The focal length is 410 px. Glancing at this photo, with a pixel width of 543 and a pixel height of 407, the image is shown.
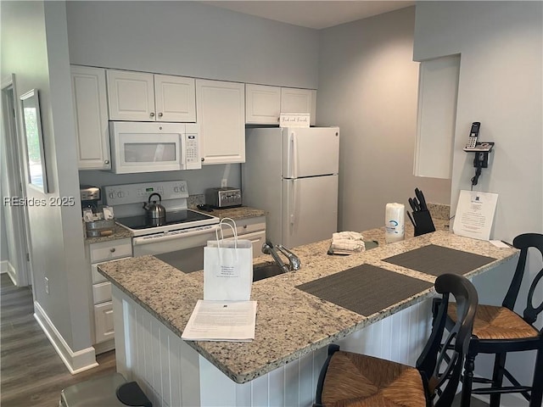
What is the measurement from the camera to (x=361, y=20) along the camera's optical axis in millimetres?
3777

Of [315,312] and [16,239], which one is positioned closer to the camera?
[315,312]

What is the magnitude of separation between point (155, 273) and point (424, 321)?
144cm

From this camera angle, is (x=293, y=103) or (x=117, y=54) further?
(x=293, y=103)

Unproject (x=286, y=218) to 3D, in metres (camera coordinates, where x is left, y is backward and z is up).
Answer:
(-0.14, -3.74, -0.14)

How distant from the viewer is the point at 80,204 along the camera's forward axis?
2.64 metres

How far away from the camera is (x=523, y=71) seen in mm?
2121

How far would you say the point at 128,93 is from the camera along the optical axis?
3.10m

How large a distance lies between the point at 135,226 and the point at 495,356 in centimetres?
255

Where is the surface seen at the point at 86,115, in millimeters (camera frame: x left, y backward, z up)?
(1331, -2908, 631)

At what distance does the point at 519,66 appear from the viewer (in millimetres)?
2135

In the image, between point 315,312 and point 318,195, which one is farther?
point 318,195

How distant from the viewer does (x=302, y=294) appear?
1.51 m

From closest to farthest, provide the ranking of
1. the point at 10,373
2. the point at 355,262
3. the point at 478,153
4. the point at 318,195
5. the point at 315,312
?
1. the point at 315,312
2. the point at 355,262
3. the point at 478,153
4. the point at 10,373
5. the point at 318,195

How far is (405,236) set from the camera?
2691 mm

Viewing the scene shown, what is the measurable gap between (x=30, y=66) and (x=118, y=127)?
2.27ft

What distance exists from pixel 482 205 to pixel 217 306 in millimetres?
1746

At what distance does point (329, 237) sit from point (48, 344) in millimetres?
2587

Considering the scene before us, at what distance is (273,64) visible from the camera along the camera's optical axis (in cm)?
393

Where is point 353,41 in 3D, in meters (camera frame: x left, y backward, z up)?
(-0.79, -3.89, 1.55)

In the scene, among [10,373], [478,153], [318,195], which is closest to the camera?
[478,153]

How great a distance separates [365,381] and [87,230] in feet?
7.21

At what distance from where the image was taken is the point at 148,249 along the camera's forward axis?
3051 millimetres
